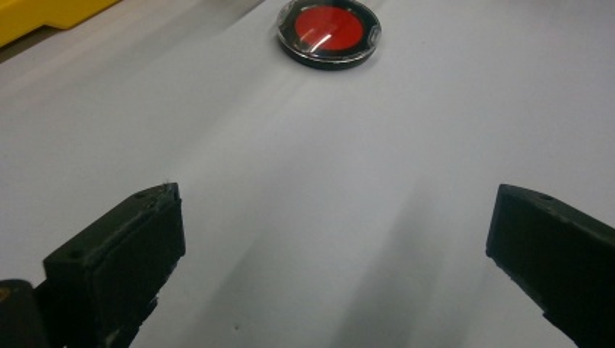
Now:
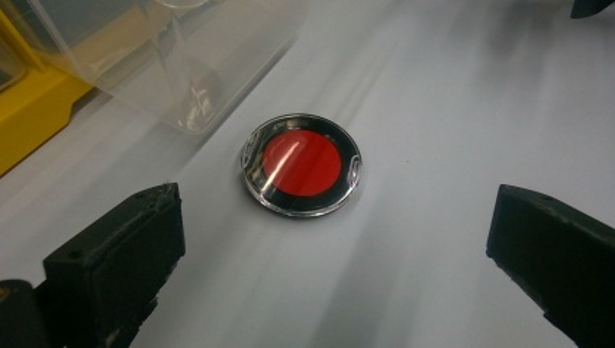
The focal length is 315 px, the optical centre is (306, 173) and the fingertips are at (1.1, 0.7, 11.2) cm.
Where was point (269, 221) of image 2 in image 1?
[295, 68]
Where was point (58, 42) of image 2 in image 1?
out of view
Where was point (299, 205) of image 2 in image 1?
[324, 54]
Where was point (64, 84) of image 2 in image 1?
out of view
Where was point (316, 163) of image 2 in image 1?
[341, 29]
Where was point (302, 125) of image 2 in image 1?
[327, 2]
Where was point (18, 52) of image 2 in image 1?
out of view
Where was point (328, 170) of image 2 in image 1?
[351, 34]
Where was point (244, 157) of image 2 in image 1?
[279, 21]
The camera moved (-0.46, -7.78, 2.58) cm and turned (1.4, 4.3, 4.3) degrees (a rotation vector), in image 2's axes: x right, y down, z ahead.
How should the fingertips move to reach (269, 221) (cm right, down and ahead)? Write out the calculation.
Same point in image 1: (295, 68)
Lens distortion: small
Without the rotation = (295, 68) rotated by (-1.4, -4.3, -4.3) degrees = (264, 78)
Shift in y = 78 - 221 = -143 px
Pixels from centre = 78 - 173 = -95 px
Depth = (focal length * move down - pixels from centre * move ahead) / shift = (315 * (-7.78) - (-95) * 2.58) / (-143) = (-2450.7 - (-245.1)) / (-143) = -2205.6 / (-143) = 15.4 cm
Right of the camera = (x - centre x) * depth / focal length = (269 - 306) * 15.4 / 315 = -1.8 cm
Down from the camera = (y - centre y) * depth / focal length = (221 - 173) * 15.4 / 315 = 2.3 cm
Offset = (right, down, depth) - fingertips = (-1.8, 2.3, 15.4) - (1.1, 0.7, 11.2) = (-2.9, 1.6, 4.2) cm
Between the fingers? no
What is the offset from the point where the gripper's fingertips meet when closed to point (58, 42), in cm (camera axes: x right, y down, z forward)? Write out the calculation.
Same point in image 1: out of view, so can't triangulate
Depth by eye ~ 13.6 cm
Right of the camera = (x - centre x) * depth / focal length = (58 - 306) * 13.6 / 315 = -10.7 cm
Down from the camera = (y - centre y) * depth / focal length = (42 - 173) * 13.6 / 315 = -5.7 cm
Offset = (right, down, depth) - fingertips = (-10.7, -5.7, 13.6) - (1.1, 0.7, 11.2) = (-11.8, -6.4, 2.4) cm
Between the fingers? no
